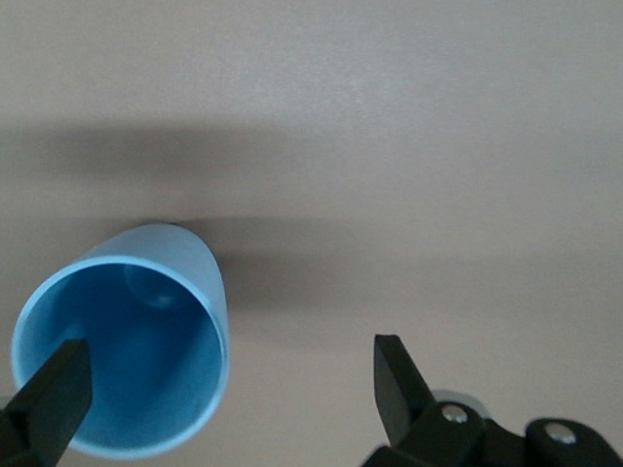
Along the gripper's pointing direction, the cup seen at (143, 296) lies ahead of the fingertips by 105 mm.
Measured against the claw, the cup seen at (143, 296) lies left.
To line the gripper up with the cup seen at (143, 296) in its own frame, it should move 56 mm to the left and 23 mm down.
